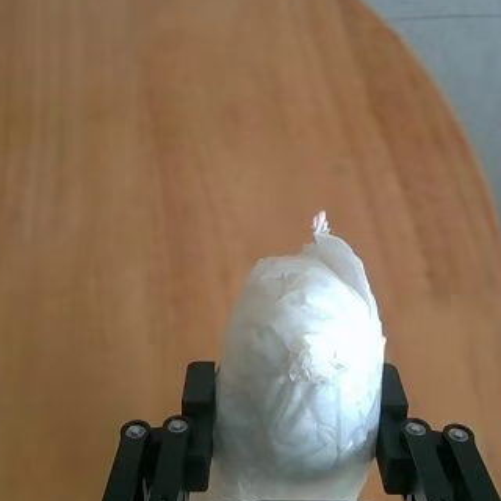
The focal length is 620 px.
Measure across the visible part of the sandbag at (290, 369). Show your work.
Actual span ~ 3.7 cm
Endpoints: (223, 355), (381, 388)
Span in the image = sqrt((381 - 223)**2 + (388 - 355)**2) = 161 px
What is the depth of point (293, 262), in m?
0.152
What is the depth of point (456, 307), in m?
0.251
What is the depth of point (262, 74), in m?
0.329
